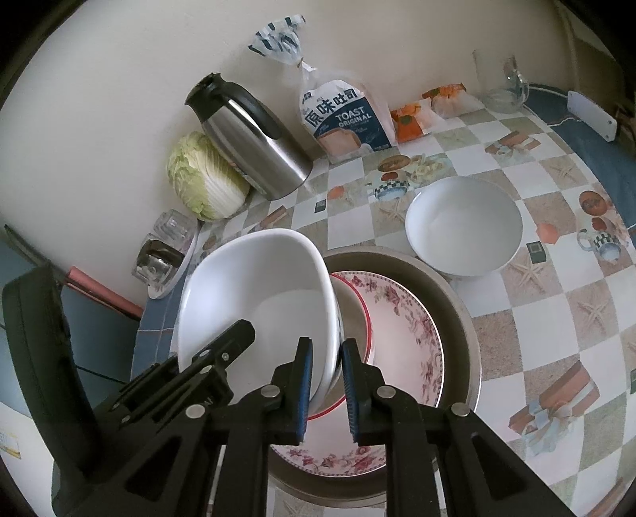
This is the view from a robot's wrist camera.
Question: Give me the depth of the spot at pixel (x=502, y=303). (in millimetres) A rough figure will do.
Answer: 187 mm.

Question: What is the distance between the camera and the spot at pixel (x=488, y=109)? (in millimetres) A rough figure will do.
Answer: 284 mm.

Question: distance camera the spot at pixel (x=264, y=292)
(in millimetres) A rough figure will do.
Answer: 175 mm.

